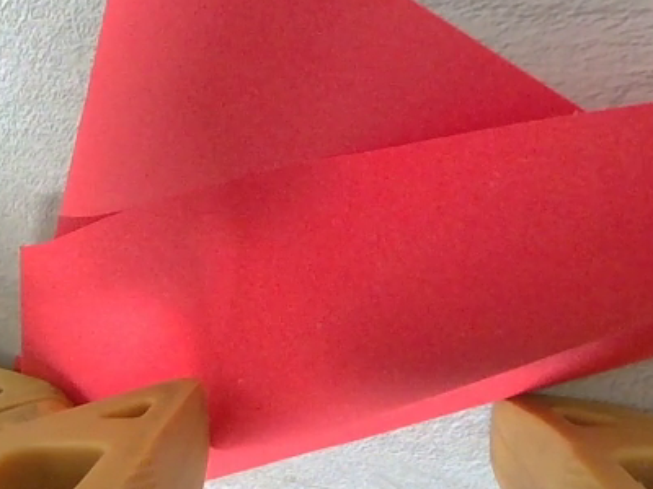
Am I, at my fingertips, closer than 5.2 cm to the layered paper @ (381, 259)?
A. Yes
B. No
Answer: A
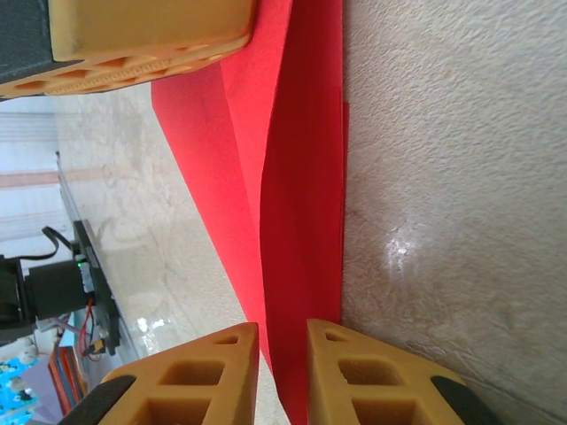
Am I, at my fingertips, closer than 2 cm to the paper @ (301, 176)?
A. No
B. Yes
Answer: A
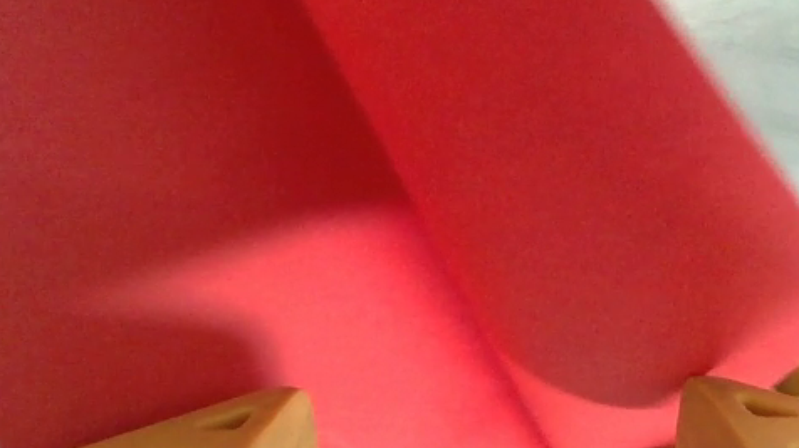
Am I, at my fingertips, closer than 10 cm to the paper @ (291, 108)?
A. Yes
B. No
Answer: A
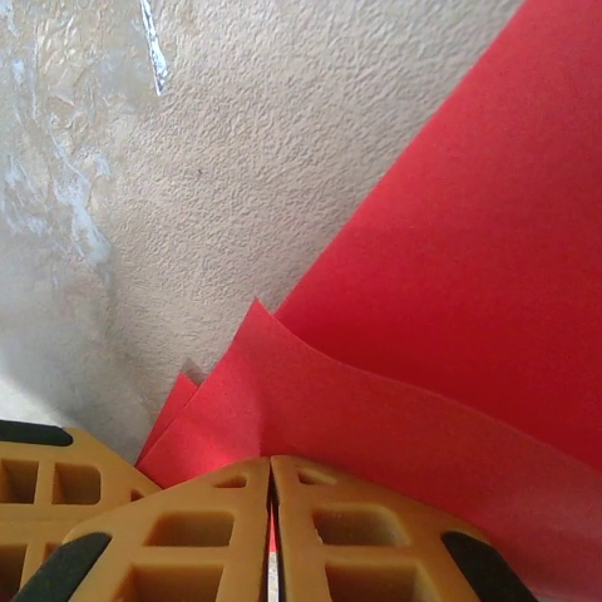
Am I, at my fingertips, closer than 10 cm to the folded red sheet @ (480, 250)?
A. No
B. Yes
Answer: B
